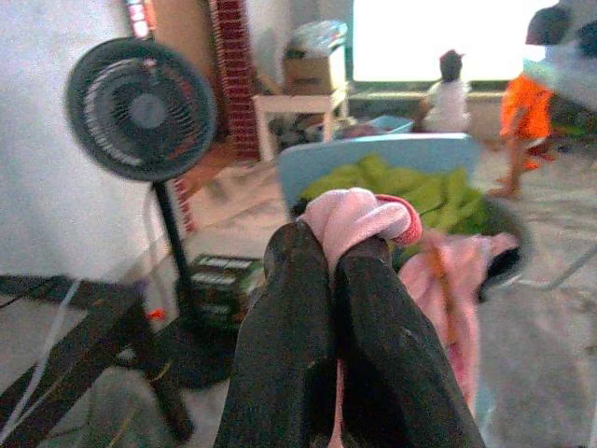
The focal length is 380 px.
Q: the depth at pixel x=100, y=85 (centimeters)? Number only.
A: 67.2
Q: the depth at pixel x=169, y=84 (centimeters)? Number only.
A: 71.7
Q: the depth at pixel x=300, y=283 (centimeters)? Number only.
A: 6.7
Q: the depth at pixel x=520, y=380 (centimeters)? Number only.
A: 91.5
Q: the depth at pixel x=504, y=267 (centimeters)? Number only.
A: 45.8
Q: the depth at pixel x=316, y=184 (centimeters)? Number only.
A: 60.9
